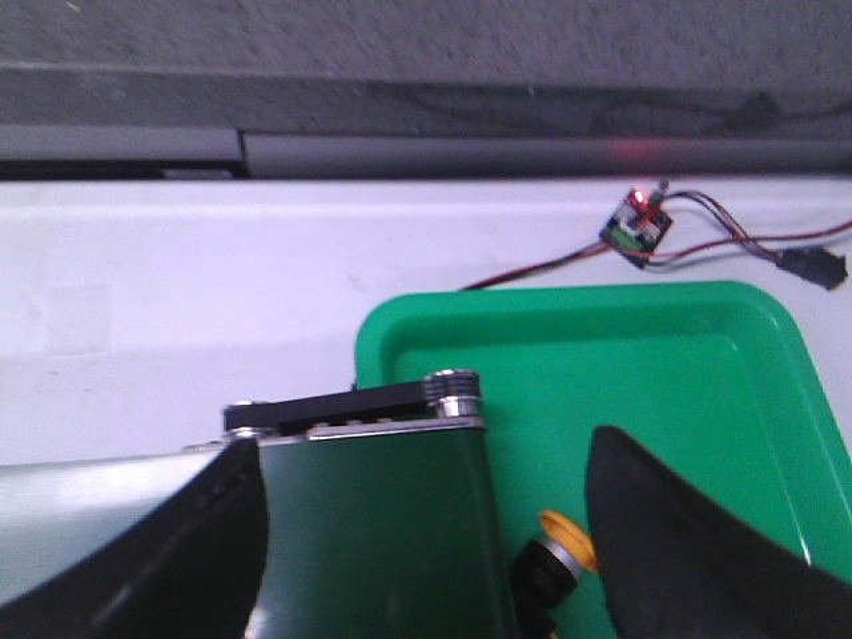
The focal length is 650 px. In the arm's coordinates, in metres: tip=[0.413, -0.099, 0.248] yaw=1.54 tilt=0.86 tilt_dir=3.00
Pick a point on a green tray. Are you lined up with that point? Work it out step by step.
Green tray: pixel (699, 366)
Where the gripper would land if lowered vertically: (384, 582)
Error right in the image: about 0.190 m
Error up in the image: about 0.127 m
Image right, in the arm's axes = (cos(yaw), sin(yaw)) = (cos(1.54), sin(1.54)) = (0.031, 1.000)
Image up, in the arm's axes = (-sin(yaw), cos(yaw)) = (-1.000, 0.031)
Move = error right * image right + error up * image up = 0.190 * (0.031, 1.000) + 0.127 * (-1.000, 0.031) = (-0.121, 0.194) m
New position = tip + move = (0.413, -0.099) + (-0.121, 0.194) = (0.292, 0.095) m
Length of the move = sqrt((-0.121)^2 + 0.194^2) = 0.229 m
Lined up (within 0.02 m)? 0.229 >= 0.02, so no
